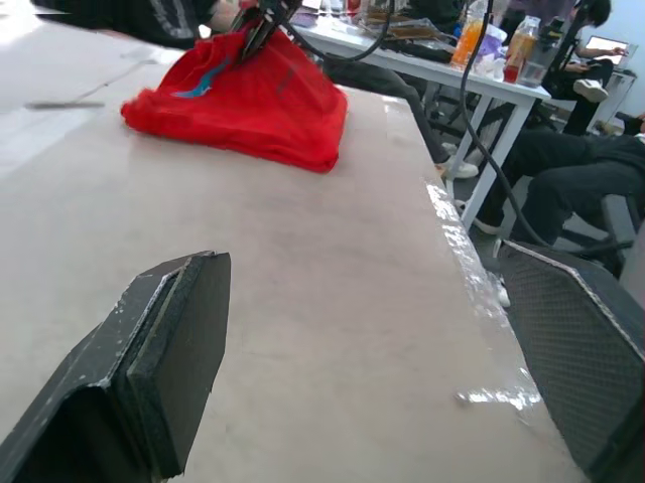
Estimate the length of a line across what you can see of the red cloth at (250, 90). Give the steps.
True size ≈ 19.8 cm
Edges: (168, 71), (346, 112)
Size in pixels = √((346 - 168)² + (112 - 71)²) = 183 px
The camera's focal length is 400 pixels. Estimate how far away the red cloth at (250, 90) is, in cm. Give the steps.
Distance = focal length × true size / size in pixels = 400 × 19.8 / 183 = 43.3 cm
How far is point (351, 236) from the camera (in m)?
0.302
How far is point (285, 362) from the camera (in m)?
0.197
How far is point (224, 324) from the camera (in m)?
0.092
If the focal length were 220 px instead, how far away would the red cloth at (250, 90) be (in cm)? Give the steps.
Distance = focal length × true size / size in pixels = 220 × 19.8 / 183 = 23.8 cm
